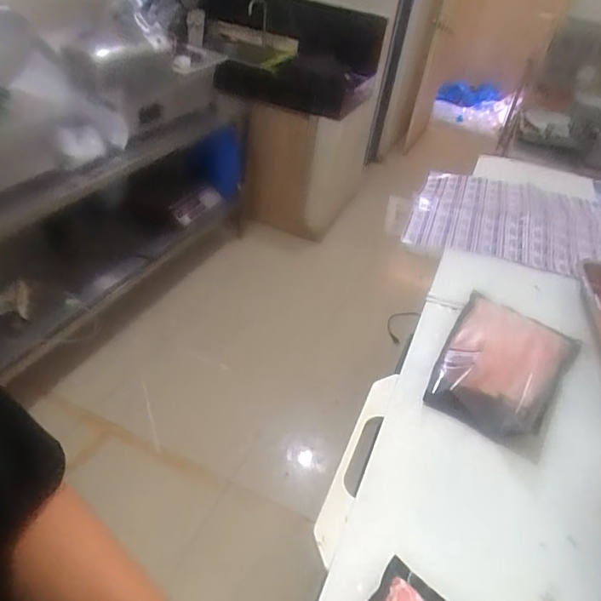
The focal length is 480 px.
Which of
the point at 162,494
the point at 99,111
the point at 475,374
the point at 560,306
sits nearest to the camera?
the point at 475,374

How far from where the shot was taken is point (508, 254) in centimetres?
106.0

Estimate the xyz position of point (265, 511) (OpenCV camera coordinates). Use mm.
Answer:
(-110, 659, 1511)

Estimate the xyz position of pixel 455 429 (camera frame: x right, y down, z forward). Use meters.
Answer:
(0.215, 0.179, 0.672)

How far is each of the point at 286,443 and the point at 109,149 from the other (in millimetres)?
1388

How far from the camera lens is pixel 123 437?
1650 mm

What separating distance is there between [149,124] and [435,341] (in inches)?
55.98

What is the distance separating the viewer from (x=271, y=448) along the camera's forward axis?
2.172 m

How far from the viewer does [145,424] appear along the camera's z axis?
2.333 meters

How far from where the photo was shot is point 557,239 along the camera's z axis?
3.434 feet

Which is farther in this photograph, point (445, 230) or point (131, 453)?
point (131, 453)

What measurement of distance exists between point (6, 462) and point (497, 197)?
1277mm

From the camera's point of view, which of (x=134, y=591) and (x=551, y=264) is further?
(x=551, y=264)

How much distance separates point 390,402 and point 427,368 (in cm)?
9.2

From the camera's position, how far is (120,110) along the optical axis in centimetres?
175.6

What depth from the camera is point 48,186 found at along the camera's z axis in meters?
1.614

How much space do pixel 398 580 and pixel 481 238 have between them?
86.1 centimetres

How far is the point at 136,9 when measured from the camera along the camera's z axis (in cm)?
183.8

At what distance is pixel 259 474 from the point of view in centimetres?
205.0

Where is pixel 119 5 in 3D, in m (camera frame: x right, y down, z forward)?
(-0.683, -1.113, 1.824)

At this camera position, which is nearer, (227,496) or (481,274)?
(481,274)

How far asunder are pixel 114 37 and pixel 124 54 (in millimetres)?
89

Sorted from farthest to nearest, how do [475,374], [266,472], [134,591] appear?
[266,472]
[475,374]
[134,591]
